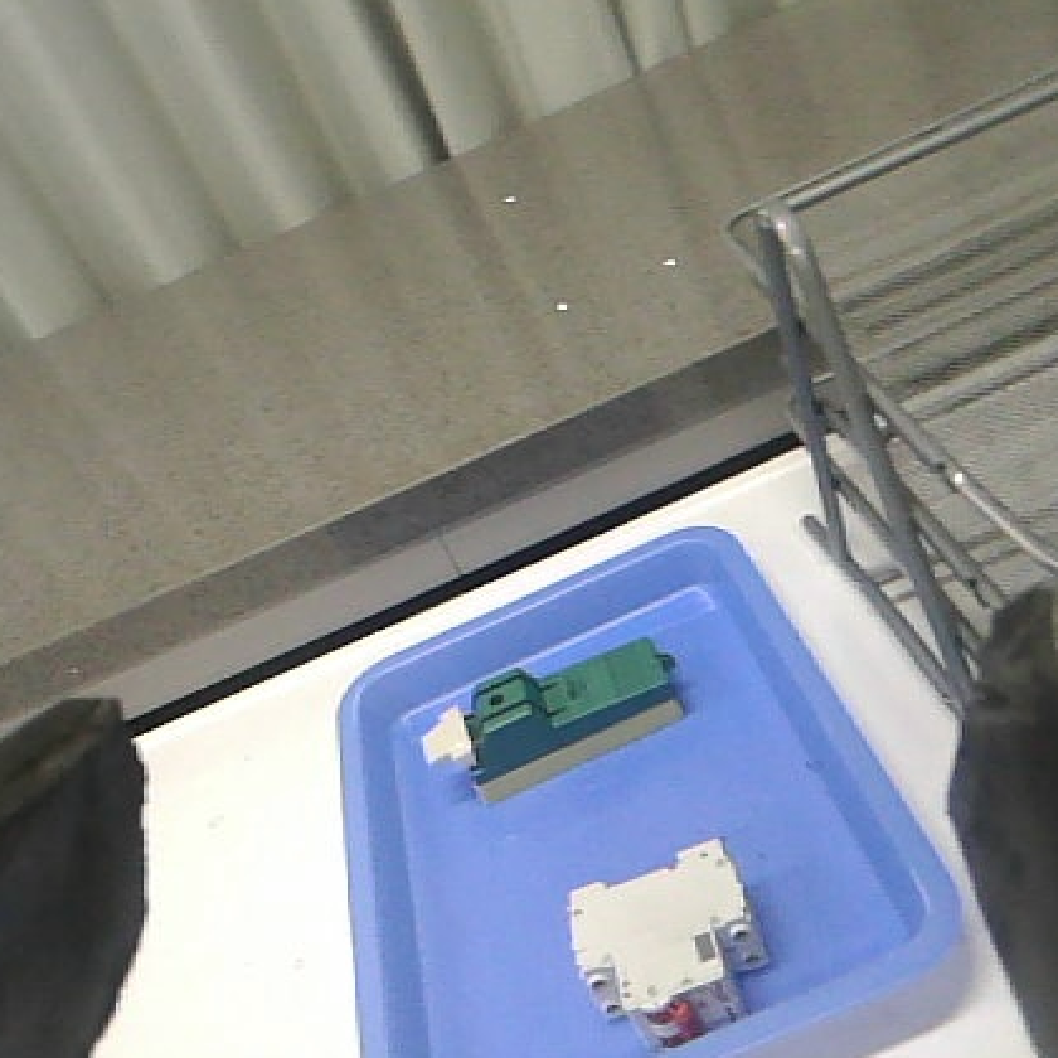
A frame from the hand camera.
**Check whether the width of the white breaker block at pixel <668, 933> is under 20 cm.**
yes

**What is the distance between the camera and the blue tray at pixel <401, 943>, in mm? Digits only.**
577

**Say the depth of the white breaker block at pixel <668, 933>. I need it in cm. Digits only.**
50.3

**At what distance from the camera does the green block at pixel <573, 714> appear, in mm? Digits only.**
630

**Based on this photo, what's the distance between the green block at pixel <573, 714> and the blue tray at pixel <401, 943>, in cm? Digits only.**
13.6

